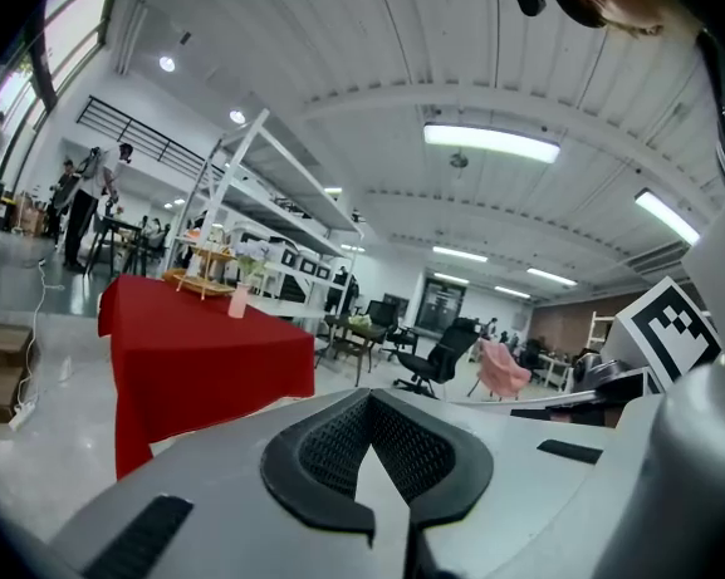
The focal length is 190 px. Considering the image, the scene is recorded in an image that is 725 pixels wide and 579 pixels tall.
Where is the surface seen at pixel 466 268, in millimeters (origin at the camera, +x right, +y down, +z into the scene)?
(2721, -573, 4598)

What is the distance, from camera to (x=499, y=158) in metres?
1.588

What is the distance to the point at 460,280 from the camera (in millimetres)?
4632

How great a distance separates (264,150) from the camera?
3.899ft

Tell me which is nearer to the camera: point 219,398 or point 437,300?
point 219,398

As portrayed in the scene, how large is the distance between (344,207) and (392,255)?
87.94 inches

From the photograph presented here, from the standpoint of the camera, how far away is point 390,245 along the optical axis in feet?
16.219

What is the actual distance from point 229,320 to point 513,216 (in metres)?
3.544

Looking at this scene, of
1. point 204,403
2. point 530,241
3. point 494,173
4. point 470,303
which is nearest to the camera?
point 204,403

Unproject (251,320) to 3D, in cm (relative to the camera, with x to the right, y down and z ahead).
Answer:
(-42.5, 11.9, 66.8)

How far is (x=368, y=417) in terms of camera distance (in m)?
0.095

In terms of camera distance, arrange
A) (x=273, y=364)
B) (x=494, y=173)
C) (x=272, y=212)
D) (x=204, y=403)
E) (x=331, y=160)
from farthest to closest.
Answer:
(x=331, y=160)
(x=494, y=173)
(x=272, y=212)
(x=273, y=364)
(x=204, y=403)

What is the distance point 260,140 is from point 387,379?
2.712 m

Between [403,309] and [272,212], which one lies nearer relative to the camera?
[272,212]

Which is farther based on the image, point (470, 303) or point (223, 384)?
point (470, 303)

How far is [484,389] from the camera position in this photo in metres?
2.588

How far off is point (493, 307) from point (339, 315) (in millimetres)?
4395

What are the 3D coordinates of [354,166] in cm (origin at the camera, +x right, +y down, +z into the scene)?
(-11.9, -189.6, 264.9)

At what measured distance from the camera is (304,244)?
2349 millimetres

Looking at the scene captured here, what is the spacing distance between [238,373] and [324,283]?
1.790 metres

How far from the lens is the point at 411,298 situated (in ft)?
15.305

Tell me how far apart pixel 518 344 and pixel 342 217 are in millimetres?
5192

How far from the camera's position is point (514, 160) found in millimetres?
1496
